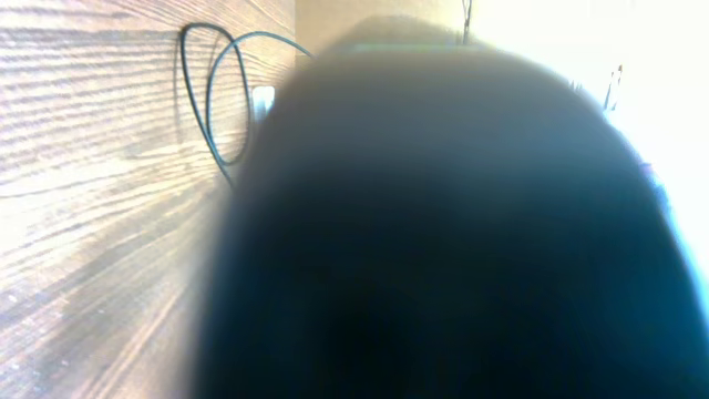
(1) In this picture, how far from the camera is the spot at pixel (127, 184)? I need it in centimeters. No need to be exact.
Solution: The spot at pixel (127, 184) sits about 31 cm away.
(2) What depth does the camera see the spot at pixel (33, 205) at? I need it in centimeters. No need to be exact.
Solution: Maybe 23 cm.
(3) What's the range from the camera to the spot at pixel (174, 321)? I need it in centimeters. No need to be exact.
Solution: Around 40 cm.
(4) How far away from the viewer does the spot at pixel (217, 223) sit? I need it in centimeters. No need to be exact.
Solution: Estimated at 50 cm.
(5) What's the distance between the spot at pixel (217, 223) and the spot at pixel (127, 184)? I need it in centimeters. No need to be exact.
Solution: Roughly 19 cm.
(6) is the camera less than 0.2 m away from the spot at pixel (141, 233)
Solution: no
